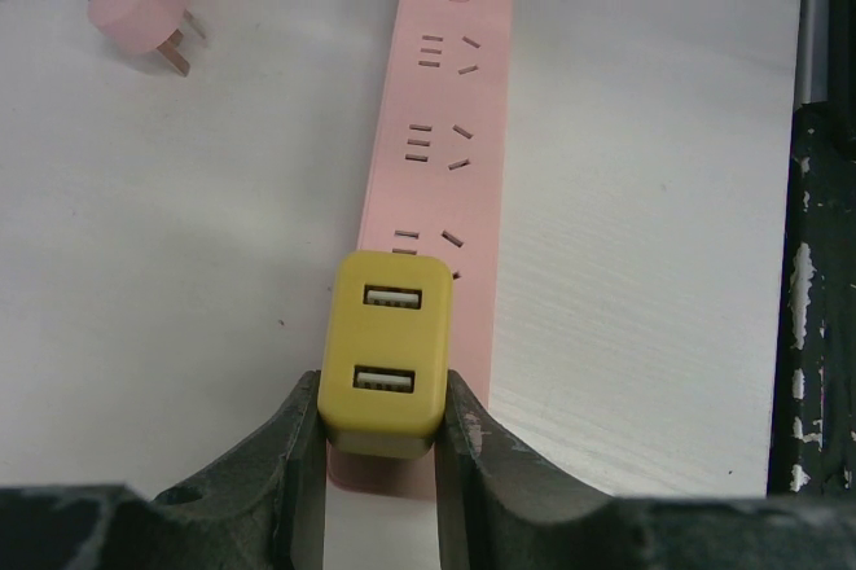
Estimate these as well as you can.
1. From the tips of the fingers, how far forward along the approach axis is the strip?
Around 8.3 centimetres forward.
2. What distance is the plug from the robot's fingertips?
Close to 3.7 centimetres.
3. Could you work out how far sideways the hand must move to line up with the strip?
Roughly 2.4 centimetres to the right.
